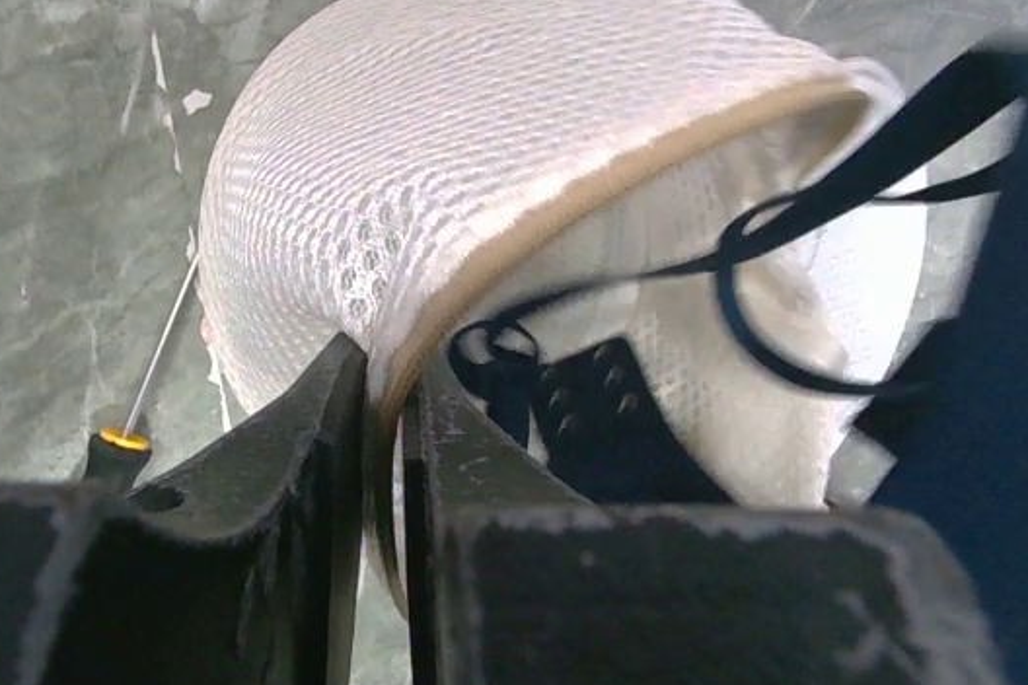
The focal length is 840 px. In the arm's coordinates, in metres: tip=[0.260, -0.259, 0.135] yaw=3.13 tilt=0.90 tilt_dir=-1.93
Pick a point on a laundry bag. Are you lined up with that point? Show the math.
Laundry bag: pixel (499, 139)
Going straight down, the gripper lands at: (245, 280)
Gap right in the picture ≈ 0.006 m
Gap up in the picture ≈ 0.034 m
Picture right, in the arm's axes = (cos(yaw), sin(yaw)) = (cos(3.13), sin(3.13)) = (-1.000, 0.012)
Picture up, in the arm's axes = (-sin(yaw), cos(yaw)) = (-0.012, -1.000)
Move = gap right × picture right + gap up × picture up = 0.006 × (-1.000, 0.012) + 0.034 × (-0.012, -1.000) = (-0.006, -0.034) m
New position = tip + move = (0.260, -0.259) + (-0.006, -0.034) = (0.254, -0.293) m
Distance to move = √((-0.006)² + (-0.034)²) = 0.035 m
Lined up (within 0.02 m)? 0.035 ≥ 0.02, so no
